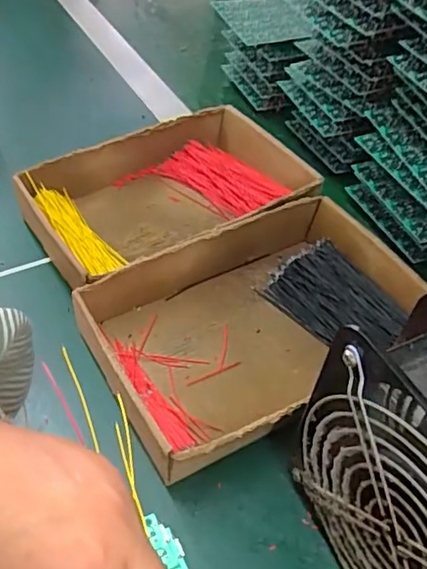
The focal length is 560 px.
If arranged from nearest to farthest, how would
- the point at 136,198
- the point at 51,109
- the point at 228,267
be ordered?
1. the point at 228,267
2. the point at 136,198
3. the point at 51,109

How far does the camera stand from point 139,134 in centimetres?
52.1

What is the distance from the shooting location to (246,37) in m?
0.62

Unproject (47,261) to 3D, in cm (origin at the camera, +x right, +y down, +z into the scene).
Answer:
(-14.3, -1.8, 46.7)

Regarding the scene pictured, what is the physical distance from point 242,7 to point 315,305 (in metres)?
0.41

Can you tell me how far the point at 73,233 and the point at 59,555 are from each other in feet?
1.09

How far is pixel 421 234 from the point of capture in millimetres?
488

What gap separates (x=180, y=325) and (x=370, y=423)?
0.20 m

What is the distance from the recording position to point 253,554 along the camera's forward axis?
0.32 meters

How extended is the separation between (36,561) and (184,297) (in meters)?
0.29

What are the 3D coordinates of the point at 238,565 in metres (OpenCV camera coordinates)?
(0.013, 0.163, 0.315)

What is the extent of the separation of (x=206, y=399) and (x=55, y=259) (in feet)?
0.60

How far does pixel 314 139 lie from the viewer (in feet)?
2.01

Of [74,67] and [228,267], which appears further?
[74,67]

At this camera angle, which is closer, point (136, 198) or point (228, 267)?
point (228, 267)

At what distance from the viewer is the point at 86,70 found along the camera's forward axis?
0.69m

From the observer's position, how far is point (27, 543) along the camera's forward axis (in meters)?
0.17

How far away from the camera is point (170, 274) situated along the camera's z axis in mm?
437

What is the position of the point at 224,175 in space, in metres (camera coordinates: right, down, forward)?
(0.007, -0.102, 0.548)

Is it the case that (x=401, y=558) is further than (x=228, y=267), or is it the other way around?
(x=228, y=267)

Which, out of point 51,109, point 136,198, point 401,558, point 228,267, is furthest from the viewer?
point 51,109

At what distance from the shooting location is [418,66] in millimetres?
463

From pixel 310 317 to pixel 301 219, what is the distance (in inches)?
3.57
